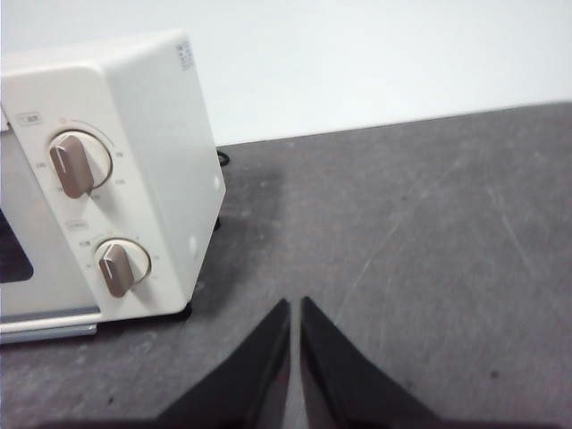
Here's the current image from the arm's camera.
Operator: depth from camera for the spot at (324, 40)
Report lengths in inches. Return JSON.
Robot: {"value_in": 24.8}
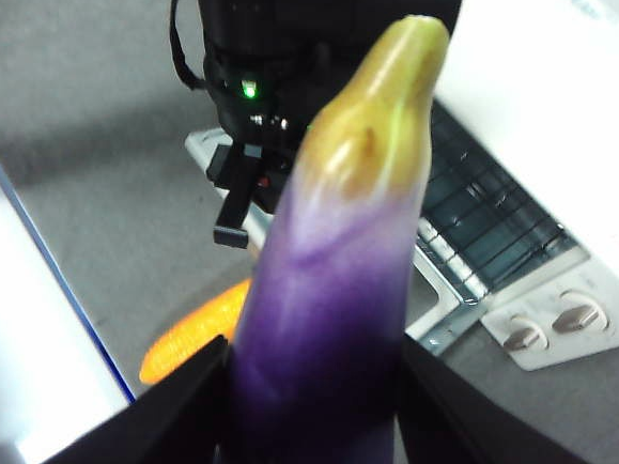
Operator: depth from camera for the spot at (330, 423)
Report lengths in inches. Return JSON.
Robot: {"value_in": 3.5}
